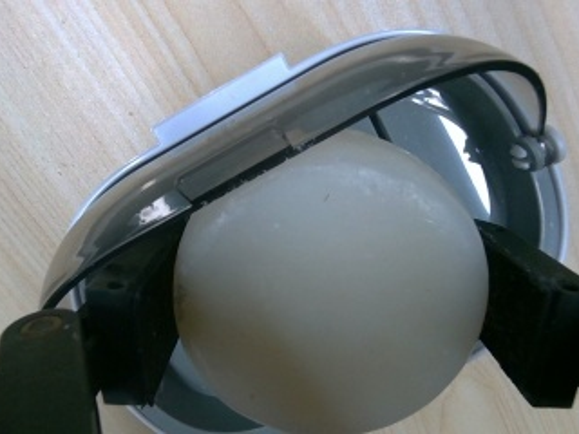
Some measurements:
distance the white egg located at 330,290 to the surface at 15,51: 123 mm
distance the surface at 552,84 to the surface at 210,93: 116 mm
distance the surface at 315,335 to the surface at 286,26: 96 mm
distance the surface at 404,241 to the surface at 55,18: 123 mm
